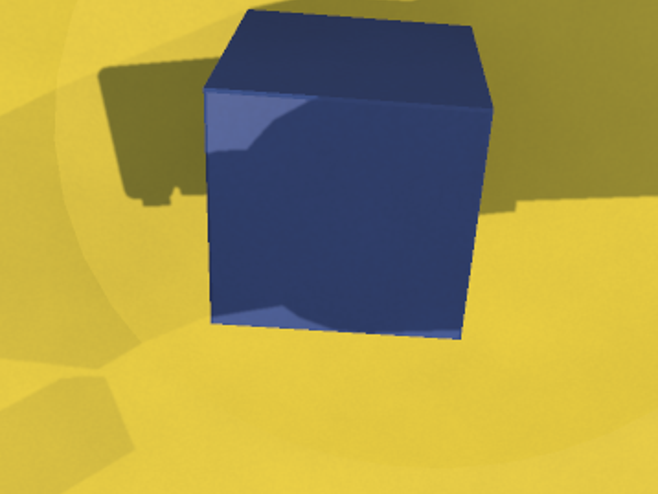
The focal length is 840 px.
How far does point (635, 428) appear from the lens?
0.168m

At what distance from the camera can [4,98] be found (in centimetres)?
13.8

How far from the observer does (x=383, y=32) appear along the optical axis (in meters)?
0.123

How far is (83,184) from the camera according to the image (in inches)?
5.82

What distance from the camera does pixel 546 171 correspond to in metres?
0.140

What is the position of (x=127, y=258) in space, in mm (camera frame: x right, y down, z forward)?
(-36, 2, 155)

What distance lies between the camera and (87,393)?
0.546 ft

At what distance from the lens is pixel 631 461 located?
170mm

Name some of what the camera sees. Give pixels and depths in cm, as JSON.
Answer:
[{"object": "plate", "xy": [638, 191], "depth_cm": 14.1}, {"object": "block", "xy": [344, 173], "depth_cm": 10.4}]

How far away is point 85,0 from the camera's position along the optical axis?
0.131 meters
